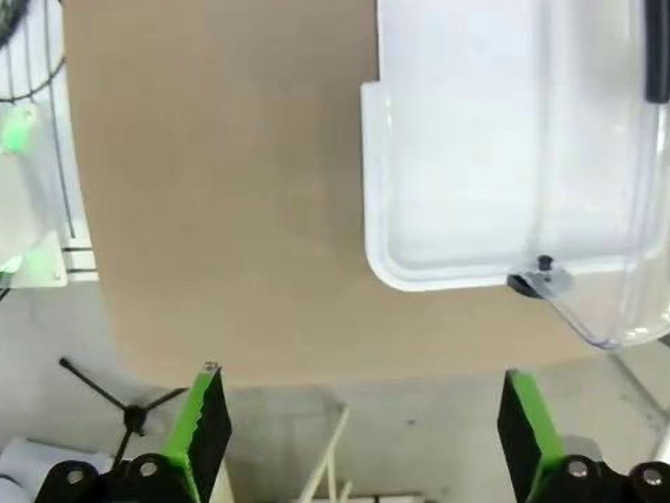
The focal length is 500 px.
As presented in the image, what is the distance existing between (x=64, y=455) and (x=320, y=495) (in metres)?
1.025

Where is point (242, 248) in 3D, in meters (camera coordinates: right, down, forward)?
(-0.083, -0.002, 0.447)

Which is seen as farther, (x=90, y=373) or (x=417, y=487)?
(x=417, y=487)

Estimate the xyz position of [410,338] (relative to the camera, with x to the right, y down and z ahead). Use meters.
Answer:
(0.075, 0.087, 0.491)

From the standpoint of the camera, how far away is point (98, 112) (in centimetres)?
39.1

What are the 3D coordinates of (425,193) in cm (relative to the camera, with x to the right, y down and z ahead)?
(7.8, -5.0, 42.5)

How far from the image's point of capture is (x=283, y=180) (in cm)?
42.5

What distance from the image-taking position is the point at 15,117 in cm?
51.3

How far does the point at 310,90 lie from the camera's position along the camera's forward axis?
0.397m

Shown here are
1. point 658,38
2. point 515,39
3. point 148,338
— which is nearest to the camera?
point 658,38

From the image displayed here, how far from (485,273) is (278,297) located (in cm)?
19.2

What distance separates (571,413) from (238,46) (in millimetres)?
1841

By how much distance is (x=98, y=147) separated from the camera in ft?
1.322

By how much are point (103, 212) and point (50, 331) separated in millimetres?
1332

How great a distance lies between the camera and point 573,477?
87 millimetres

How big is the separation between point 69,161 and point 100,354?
116.8cm

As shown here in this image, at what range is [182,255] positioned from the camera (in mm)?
446

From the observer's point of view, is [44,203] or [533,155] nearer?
[533,155]

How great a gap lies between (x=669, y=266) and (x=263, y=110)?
32.7cm

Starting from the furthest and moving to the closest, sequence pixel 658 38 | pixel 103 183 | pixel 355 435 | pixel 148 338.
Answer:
pixel 355 435
pixel 148 338
pixel 103 183
pixel 658 38

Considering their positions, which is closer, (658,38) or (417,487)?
(658,38)

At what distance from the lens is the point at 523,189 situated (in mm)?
429

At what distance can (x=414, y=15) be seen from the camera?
36.9 cm
